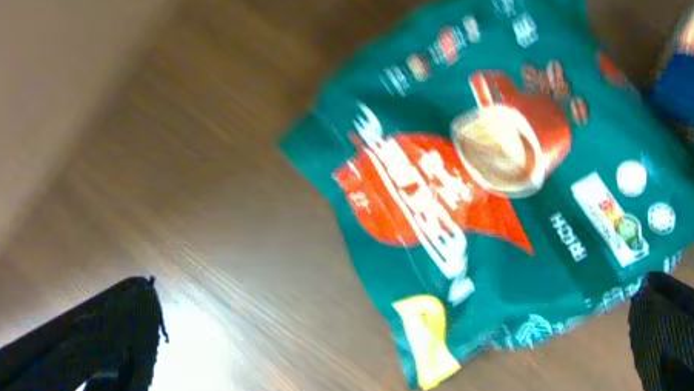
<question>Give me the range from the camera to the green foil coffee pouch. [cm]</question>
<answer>28 cm</answer>
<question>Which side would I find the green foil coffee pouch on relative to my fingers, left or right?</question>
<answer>right</answer>
